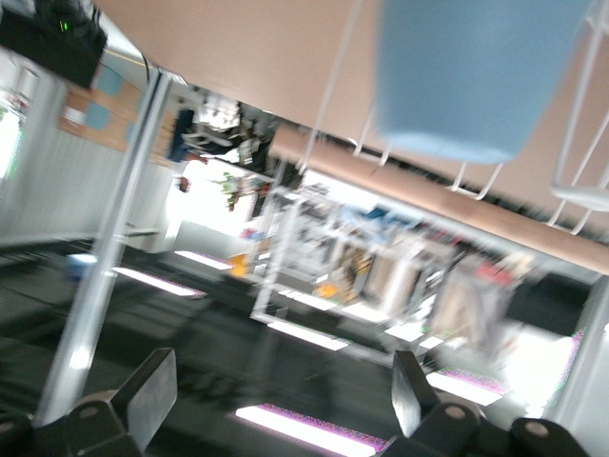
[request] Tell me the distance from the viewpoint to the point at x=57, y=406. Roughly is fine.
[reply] 0.83 m.
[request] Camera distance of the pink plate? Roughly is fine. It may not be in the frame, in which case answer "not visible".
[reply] not visible
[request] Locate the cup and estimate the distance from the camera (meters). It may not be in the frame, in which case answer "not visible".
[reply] x=471, y=76, 0.14 m
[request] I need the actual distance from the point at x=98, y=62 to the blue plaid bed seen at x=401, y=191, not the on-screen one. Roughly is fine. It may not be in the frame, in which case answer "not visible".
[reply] not visible
